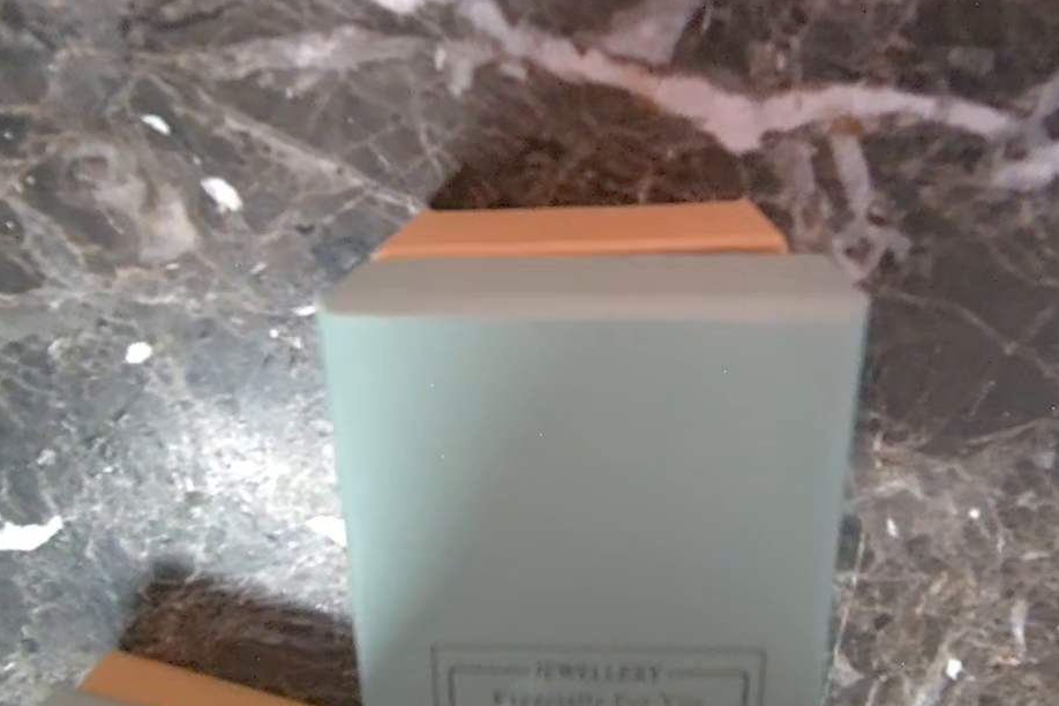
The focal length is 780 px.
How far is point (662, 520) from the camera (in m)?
0.08
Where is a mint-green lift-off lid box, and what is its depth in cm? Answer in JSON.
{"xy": [595, 418], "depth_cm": 7.5}
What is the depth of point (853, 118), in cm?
11.0
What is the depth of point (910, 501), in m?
0.13
